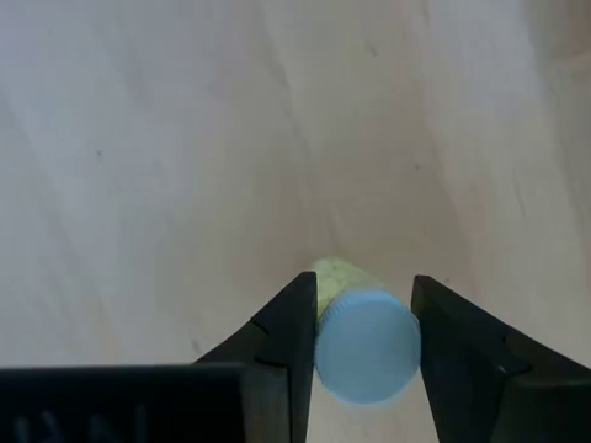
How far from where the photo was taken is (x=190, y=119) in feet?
0.486

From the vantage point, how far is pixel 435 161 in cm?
15.0

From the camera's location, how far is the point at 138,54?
0.146m

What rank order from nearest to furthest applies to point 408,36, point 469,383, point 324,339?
point 469,383 < point 324,339 < point 408,36

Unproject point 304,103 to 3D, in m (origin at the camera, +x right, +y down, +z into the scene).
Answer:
(0.004, -0.043, 0.147)

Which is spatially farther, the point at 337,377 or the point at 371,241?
the point at 371,241

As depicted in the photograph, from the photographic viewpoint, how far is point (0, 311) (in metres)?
0.156

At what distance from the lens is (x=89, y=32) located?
145mm

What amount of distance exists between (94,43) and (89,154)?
38mm

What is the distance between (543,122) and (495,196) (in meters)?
0.035

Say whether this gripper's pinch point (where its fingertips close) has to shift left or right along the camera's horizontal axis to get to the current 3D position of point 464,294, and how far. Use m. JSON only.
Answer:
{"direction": "right", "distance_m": 0.048}

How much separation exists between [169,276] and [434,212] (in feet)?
0.342

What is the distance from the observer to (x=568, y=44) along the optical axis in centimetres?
14.5

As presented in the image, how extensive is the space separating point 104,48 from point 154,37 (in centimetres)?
1.8

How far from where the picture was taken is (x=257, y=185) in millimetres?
151

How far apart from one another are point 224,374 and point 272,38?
0.133 meters

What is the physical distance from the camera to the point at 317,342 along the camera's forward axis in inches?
3.39

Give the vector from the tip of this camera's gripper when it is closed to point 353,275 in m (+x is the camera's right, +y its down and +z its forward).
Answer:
(0.001, 0.000, 0.038)

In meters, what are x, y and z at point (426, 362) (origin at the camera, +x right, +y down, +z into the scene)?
(0.030, 0.032, 0.088)

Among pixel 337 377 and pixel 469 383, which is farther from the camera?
pixel 337 377

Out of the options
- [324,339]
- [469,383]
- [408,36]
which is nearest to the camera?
[469,383]

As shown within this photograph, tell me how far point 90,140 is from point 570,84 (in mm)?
182

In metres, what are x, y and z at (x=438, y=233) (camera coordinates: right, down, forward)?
(0.057, 0.005, 0.153)

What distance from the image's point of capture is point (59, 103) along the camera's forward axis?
0.147 metres

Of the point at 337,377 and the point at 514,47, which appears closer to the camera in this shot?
the point at 337,377

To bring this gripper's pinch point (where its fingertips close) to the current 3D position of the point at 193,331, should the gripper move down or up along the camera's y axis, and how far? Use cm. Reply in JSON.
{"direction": "down", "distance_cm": 2.2}

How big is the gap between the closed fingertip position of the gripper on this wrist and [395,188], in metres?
0.057
